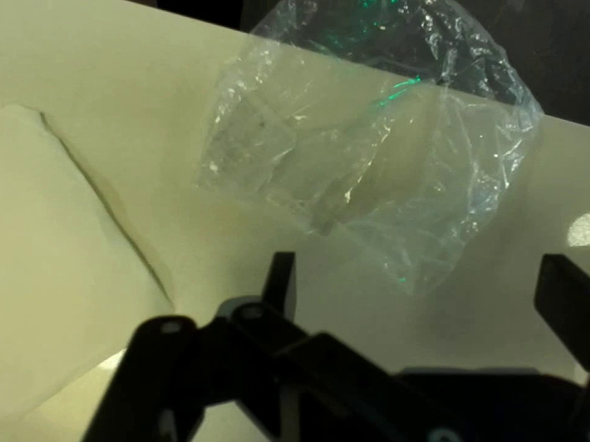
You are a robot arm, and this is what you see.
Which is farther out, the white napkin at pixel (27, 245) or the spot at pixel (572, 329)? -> The white napkin at pixel (27, 245).
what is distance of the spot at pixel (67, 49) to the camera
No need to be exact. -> Roughly 23 cm.
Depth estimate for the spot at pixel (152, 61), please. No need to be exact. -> Roughly 24 cm.
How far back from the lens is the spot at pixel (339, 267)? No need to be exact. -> Roughly 25 cm.
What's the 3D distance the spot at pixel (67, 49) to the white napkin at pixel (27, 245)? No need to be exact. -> Roughly 10 cm.
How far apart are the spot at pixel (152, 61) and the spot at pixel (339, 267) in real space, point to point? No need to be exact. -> Roughly 15 cm.
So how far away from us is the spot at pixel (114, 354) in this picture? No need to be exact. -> Roughly 22 cm.
